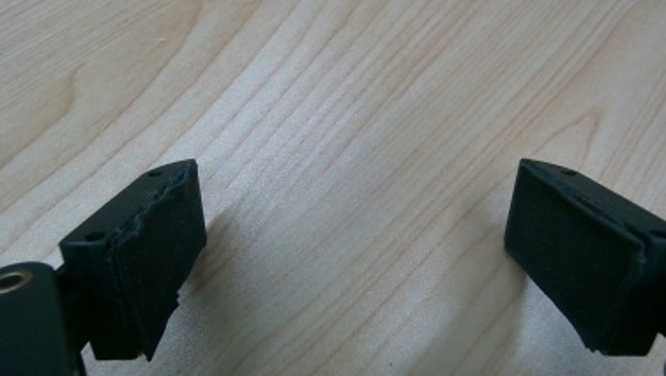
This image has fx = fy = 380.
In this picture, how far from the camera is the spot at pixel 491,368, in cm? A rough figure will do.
roughly 9 centimeters
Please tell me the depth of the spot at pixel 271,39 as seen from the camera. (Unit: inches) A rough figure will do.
roughly 5 inches
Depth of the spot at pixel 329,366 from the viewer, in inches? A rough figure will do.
roughly 4 inches
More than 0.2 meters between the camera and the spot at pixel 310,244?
no
